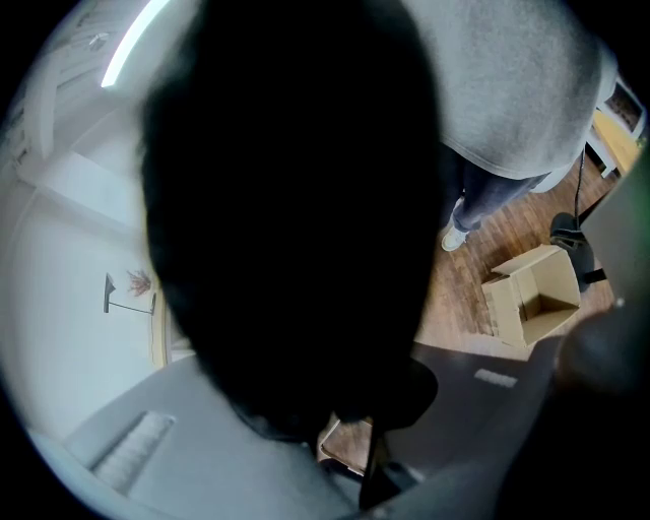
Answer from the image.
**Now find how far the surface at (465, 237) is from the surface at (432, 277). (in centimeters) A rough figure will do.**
33 cm.

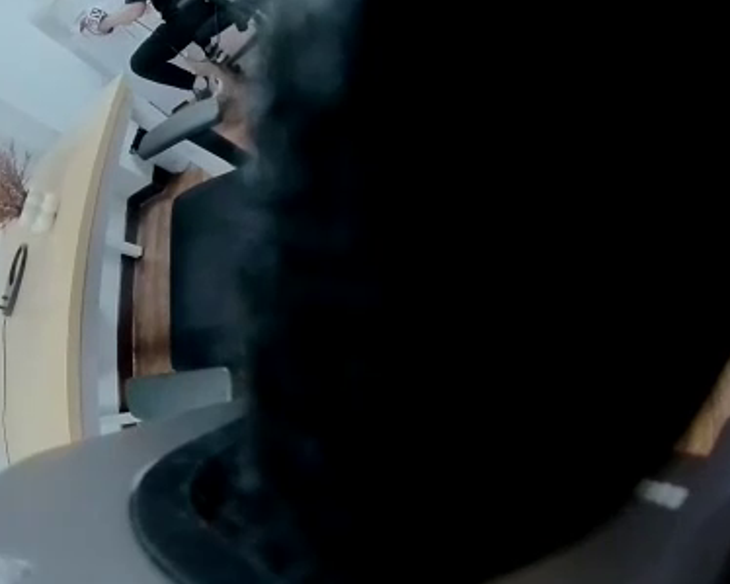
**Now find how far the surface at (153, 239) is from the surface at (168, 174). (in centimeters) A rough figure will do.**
41 cm.

